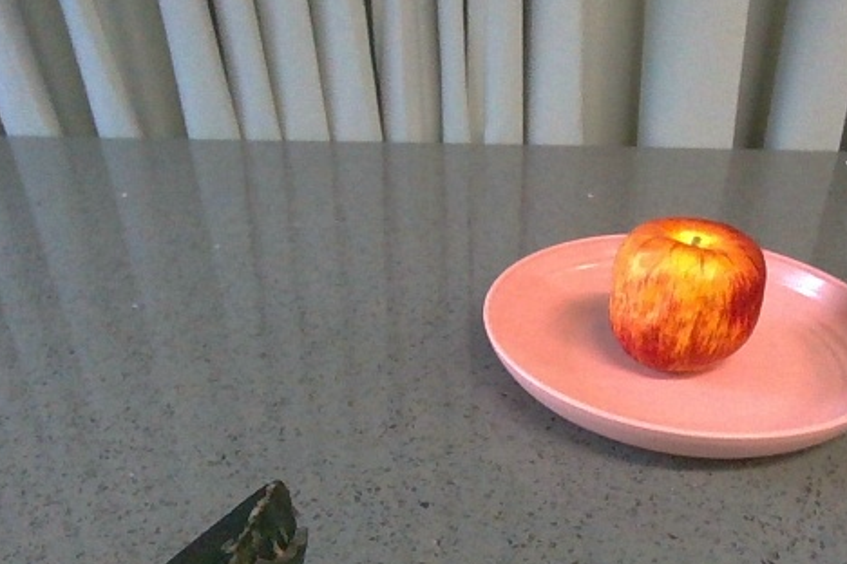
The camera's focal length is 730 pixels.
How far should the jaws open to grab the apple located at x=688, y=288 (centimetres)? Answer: roughly 6.7 centimetres
